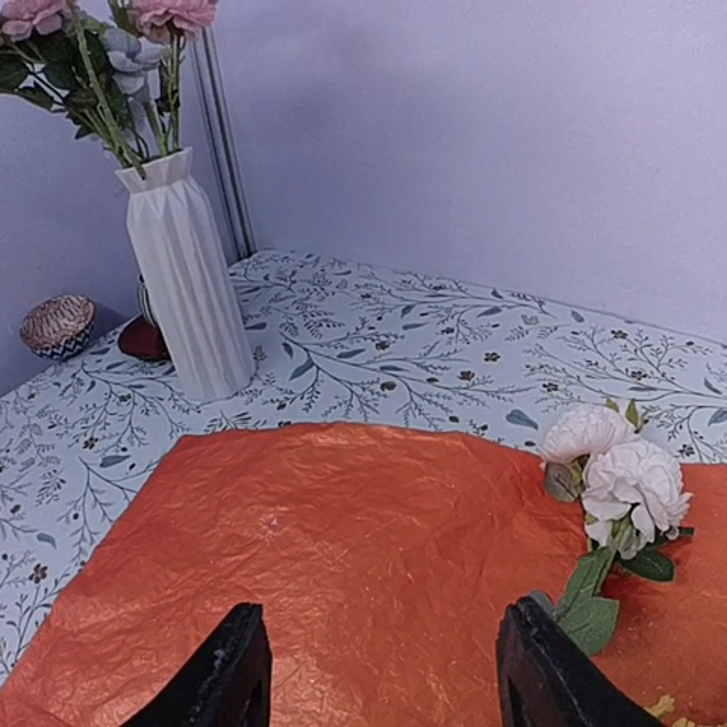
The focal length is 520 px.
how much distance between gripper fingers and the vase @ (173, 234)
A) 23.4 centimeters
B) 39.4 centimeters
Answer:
B)
